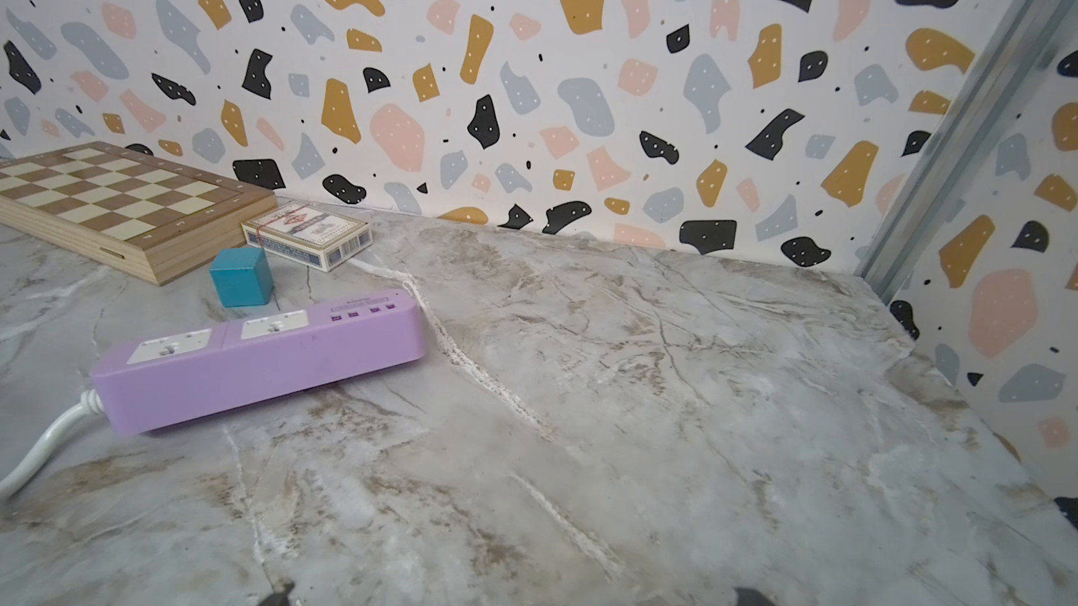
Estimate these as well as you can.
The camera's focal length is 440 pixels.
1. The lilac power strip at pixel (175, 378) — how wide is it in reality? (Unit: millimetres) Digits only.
43
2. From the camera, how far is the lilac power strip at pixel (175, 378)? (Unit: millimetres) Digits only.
218
